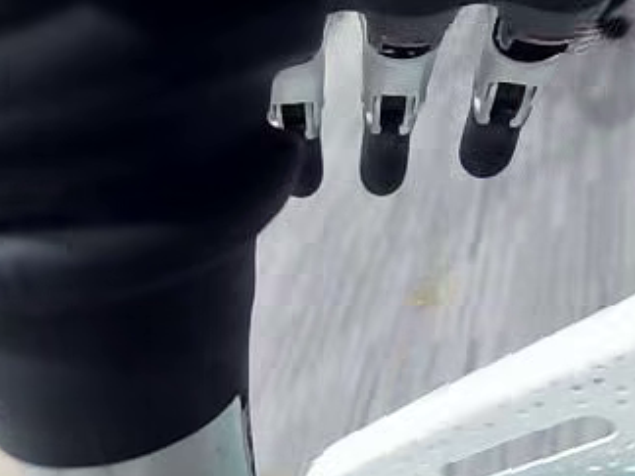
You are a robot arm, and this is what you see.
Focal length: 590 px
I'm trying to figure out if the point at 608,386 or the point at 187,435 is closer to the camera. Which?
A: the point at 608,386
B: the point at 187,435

B

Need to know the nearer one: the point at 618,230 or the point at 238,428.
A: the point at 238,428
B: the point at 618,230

A

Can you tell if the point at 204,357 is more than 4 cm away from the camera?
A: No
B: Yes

B

